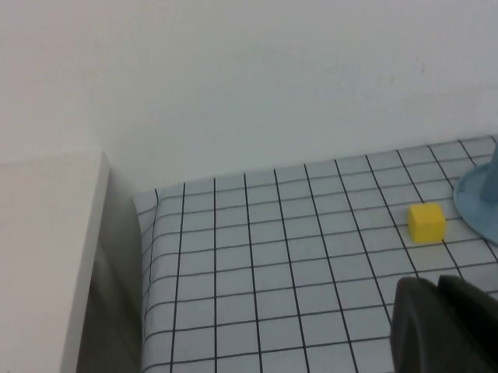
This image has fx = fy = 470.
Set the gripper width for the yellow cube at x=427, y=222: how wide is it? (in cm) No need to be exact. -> ~5 cm
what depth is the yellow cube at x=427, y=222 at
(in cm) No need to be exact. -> ~60 cm
